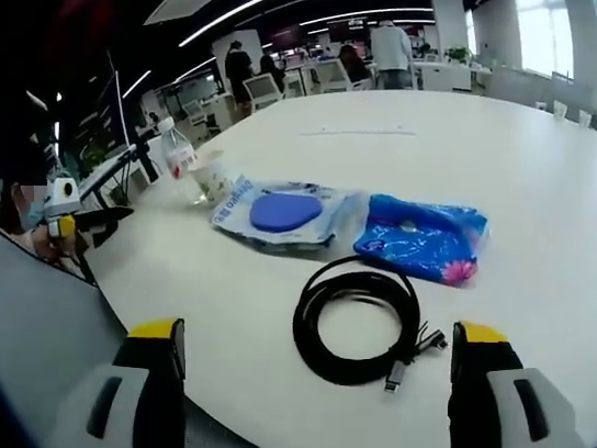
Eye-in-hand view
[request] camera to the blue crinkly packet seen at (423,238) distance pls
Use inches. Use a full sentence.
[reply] The camera is separated from the blue crinkly packet seen at (423,238) by 8.3 inches.
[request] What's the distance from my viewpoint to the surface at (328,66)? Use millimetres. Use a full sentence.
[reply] In this image, the depth of the surface at (328,66) is roughly 2276 millimetres.
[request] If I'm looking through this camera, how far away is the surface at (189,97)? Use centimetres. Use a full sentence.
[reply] The depth of the surface at (189,97) is 462.7 centimetres.
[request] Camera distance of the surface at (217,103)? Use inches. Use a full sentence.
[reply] The surface at (217,103) has a depth from the camera of 146.6 inches.
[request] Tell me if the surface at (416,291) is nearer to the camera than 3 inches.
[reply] no
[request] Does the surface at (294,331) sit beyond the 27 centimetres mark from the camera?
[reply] no
